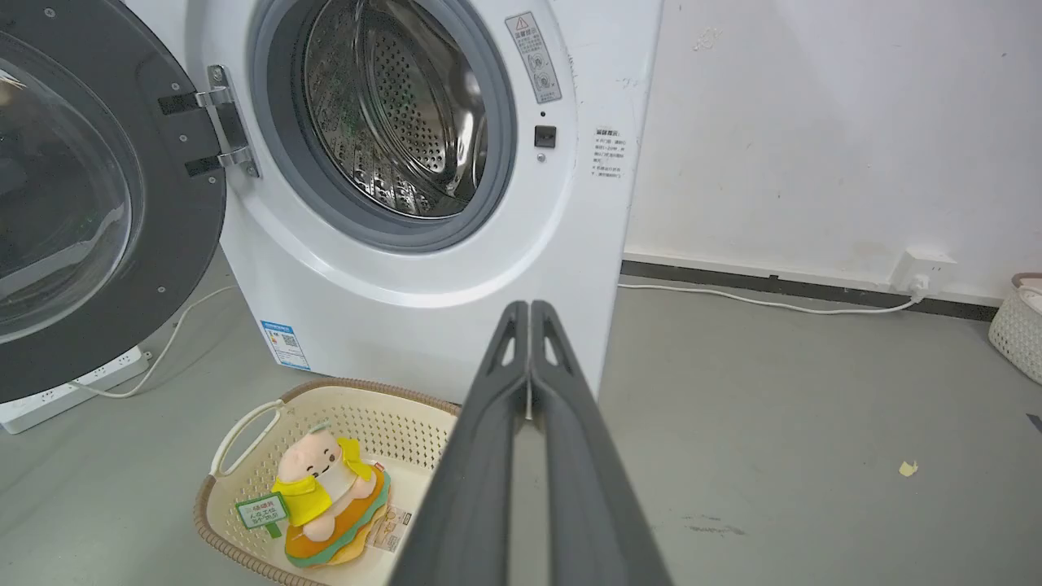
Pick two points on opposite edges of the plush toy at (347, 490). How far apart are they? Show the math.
Actual span ~ 12.7 cm
Opposite edges: (286, 504), (389, 482)
Span in the image = sqrt((389 - 286)**2 + (504 - 482)**2) = 105 px
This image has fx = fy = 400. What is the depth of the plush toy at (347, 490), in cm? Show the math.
Depth = focal length * actual span / span in the image = 400 * 12.7 / 105 = 48.4 cm
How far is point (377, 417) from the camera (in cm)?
58.7
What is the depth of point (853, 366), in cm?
78.2
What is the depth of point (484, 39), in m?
0.380
